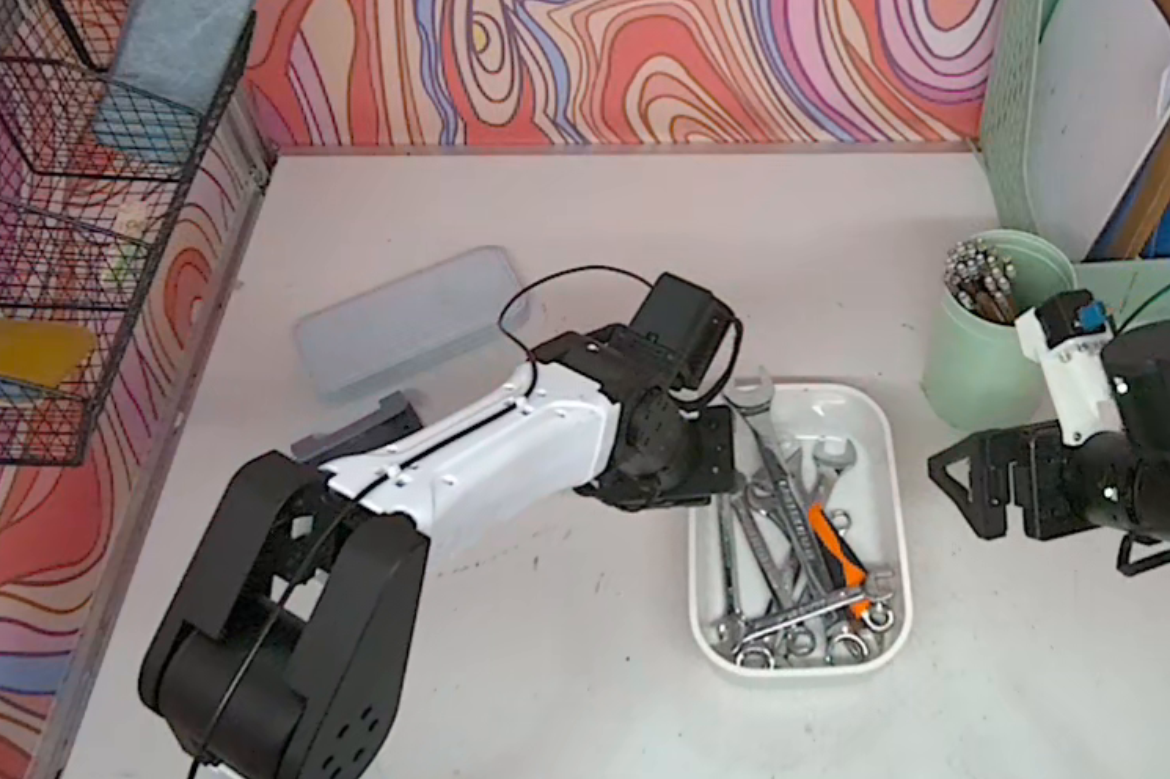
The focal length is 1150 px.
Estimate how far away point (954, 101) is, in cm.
121.2
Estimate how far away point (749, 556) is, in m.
0.93
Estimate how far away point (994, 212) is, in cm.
117.2
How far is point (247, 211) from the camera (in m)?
1.23
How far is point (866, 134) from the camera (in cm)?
126.2
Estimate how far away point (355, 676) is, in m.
0.46
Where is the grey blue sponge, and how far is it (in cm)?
(182, 44), 82.7 cm
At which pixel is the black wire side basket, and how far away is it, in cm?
(11, 195), 81.9 cm
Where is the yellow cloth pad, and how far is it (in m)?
(5, 349), 0.681 m
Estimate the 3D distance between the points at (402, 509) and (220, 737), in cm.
11.3
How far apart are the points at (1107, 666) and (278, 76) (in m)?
0.96
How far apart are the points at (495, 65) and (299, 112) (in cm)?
22.3
